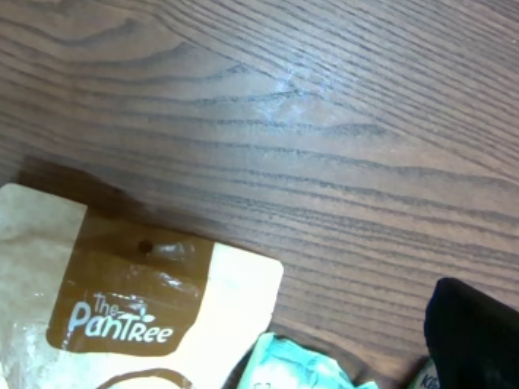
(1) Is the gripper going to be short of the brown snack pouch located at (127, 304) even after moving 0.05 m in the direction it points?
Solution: yes
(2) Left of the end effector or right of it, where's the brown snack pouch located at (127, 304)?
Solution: left
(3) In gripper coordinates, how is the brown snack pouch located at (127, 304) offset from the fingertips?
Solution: left 0.032 m, down 0.103 m, forward 0.097 m
